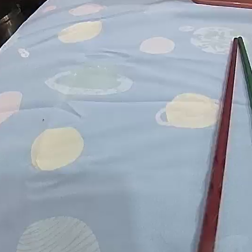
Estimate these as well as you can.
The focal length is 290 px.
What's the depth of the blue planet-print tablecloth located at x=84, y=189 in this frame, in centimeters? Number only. 15
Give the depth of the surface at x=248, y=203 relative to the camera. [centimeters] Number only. 13
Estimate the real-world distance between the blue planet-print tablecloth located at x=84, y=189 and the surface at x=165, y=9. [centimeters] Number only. 23
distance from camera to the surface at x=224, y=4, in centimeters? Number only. 30
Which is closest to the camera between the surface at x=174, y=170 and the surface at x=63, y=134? surface at x=174, y=170
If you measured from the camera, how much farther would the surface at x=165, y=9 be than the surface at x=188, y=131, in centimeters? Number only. 13
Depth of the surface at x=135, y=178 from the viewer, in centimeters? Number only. 15
